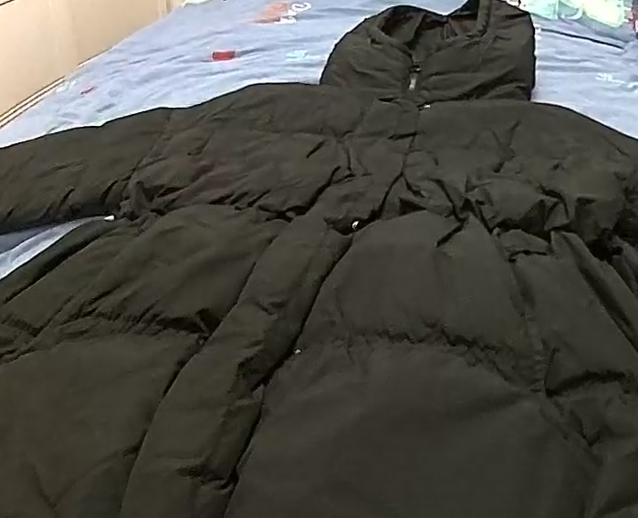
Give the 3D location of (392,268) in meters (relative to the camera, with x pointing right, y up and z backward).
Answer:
(0.042, -0.006, -0.323)

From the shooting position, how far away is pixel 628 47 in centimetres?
112.9

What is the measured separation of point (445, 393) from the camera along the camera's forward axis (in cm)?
24.3

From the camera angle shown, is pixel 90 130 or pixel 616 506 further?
pixel 90 130

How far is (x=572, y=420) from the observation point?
0.786 feet

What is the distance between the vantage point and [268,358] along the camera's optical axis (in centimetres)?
28.3

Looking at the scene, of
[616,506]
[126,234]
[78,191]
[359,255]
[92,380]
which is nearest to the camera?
[616,506]

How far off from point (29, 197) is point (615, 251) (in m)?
0.55

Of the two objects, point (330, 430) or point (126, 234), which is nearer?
point (330, 430)

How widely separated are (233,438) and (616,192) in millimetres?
314

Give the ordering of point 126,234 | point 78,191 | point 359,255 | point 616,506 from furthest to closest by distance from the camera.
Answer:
point 78,191, point 126,234, point 359,255, point 616,506

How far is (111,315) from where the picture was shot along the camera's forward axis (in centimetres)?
33.8

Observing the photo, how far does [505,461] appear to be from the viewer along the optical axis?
215 mm

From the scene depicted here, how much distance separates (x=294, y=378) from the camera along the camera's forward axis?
0.27m

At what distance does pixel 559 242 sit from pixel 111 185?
413 mm

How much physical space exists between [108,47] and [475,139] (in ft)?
5.38

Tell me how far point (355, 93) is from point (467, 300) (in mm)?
427

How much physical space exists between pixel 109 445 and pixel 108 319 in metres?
0.11

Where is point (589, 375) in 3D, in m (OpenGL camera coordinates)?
(0.139, -0.058, -0.262)

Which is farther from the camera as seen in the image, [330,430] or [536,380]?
[536,380]

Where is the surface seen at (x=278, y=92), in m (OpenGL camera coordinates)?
(-0.055, 0.201, -0.662)

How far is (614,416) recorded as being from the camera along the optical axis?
0.779ft

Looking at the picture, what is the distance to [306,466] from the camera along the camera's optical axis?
217mm
